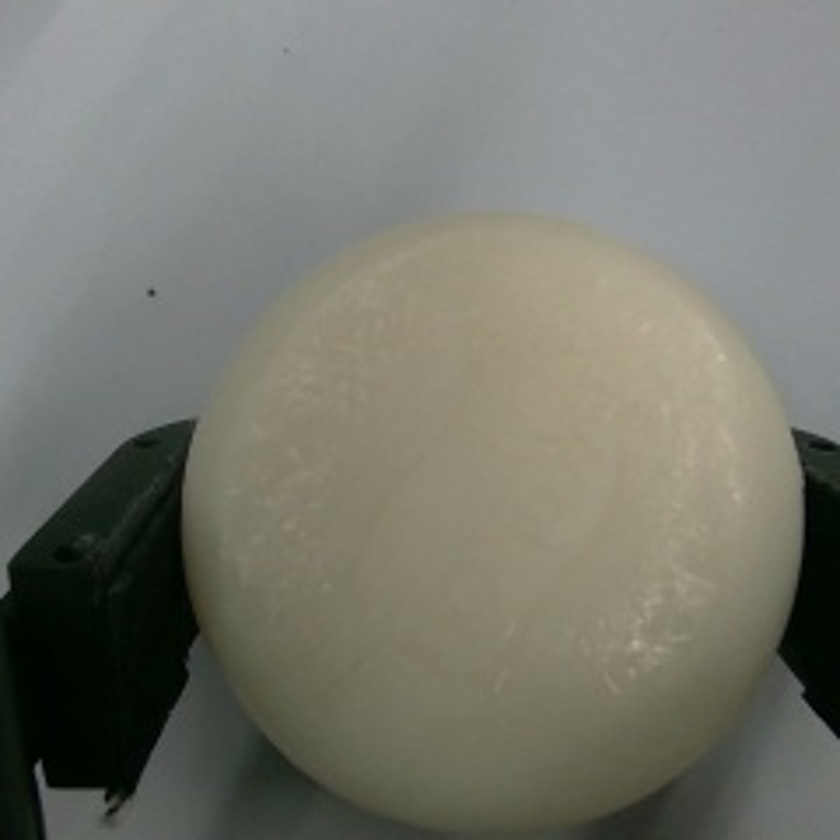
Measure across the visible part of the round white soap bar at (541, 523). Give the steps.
Physical size ≈ 5.5 cm
Endpoints: (183, 523), (799, 523)
Apparent size = 799 - 183 = 616 px
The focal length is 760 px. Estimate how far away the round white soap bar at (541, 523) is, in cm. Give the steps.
Distance = focal length · physical size / apparent size = 760 · 5.5 / 616 = 6.8 cm
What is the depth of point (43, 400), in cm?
11.7
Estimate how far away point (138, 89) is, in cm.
12.7
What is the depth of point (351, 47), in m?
0.128
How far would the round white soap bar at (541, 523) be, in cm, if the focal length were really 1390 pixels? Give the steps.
Distance = focal length · physical size / apparent size = 1390 · 5.5 / 616 = 12.4 cm
